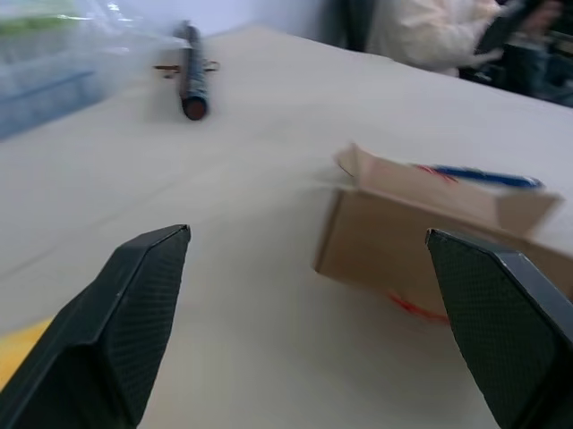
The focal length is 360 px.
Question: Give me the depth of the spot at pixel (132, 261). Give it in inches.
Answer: 2.8

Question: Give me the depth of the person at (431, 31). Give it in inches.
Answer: 36.4

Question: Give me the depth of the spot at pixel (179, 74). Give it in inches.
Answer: 22.1

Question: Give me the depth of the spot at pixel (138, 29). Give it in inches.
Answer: 21.2

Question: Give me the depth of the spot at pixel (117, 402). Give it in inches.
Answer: 2.4

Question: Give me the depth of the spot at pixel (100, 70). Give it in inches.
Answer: 18.8

